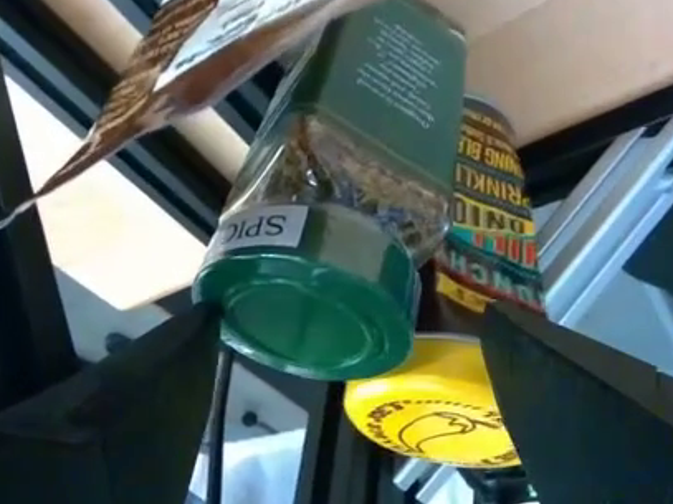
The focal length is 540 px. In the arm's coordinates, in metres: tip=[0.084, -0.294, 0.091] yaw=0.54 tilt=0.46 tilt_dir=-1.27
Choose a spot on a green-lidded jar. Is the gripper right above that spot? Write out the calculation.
Green-lidded jar: pixel (334, 227)
Going straight down, the gripper lands at: (335, 324)
Offset right in the image ≈ -0.002 m
Offset up in the image ≈ 0.022 m
Image right, in the arm's axes = (cos(yaw), sin(yaw)) = (cos(0.54), sin(0.54)) = (0.858, 0.514)
Image up, in the arm's axes = (-sin(yaw), cos(yaw)) = (-0.514, 0.858)
Move = offset right × image right + offset up × image up = -0.002 × (0.858, 0.514) + 0.022 × (-0.514, 0.858) = (-0.013, 0.018) m
Goal = tip + move = (0.084, -0.294) + (-0.013, 0.018) = (0.071, -0.276) m
Length of the move = √((-0.013)² + 0.018²) = 0.022 m
Lined up (within 0.02 m)? 0.022 ≥ 0.02, so no
